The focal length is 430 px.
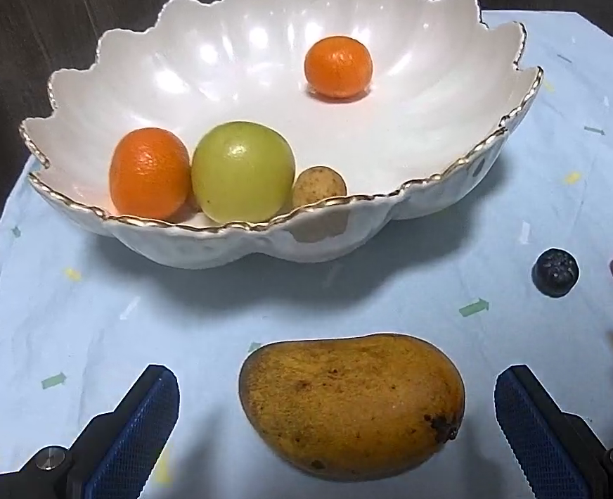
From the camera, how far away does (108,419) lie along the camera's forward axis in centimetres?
8.4

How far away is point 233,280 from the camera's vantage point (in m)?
0.196

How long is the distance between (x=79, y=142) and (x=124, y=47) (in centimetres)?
9.8

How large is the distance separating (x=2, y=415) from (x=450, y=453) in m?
0.198

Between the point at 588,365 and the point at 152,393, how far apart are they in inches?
6.23

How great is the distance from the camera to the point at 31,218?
0.237 meters

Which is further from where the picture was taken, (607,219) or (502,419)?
(607,219)

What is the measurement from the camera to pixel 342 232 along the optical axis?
14.0 centimetres

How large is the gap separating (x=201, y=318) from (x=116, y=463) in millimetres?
111

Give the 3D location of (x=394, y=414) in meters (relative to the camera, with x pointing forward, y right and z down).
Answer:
(0.116, 0.025, 0.048)

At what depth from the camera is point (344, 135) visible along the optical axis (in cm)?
24.9

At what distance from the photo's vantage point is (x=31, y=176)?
0.488 ft

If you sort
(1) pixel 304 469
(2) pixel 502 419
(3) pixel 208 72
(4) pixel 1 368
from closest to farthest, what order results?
(2) pixel 502 419
(1) pixel 304 469
(4) pixel 1 368
(3) pixel 208 72

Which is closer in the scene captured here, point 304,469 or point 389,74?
point 304,469

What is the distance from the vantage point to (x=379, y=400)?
0.119 meters

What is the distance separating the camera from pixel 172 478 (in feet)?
0.455

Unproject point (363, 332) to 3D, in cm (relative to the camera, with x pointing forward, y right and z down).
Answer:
(17.1, 2.3, 3.3)

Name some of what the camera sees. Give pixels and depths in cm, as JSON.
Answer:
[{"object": "blue cloth", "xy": [216, 322], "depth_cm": 18.3}, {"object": "mango", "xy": [351, 405], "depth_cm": 12.1}, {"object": "white scalloped bowl", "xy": [413, 196], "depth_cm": 14.4}]
